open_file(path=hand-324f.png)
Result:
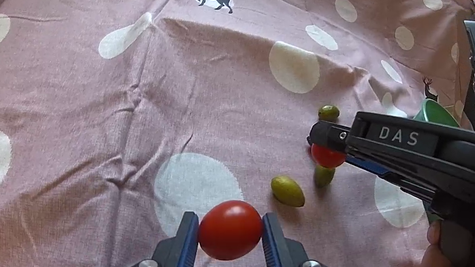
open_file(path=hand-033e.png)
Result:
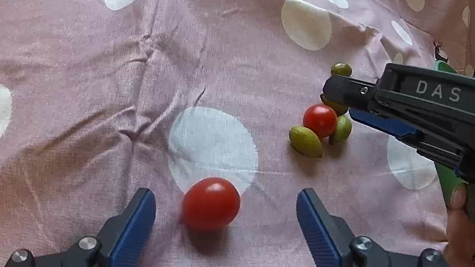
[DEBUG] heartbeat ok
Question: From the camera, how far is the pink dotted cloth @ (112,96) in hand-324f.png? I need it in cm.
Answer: The depth is 15.6 cm.

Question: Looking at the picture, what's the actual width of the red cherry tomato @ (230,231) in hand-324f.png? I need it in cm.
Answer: Probably around 3.1 cm.

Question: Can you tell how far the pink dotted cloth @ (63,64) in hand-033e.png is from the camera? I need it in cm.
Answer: It's about 16.0 cm away.

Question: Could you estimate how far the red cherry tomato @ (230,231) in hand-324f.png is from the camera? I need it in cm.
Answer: Close to 10.7 cm.

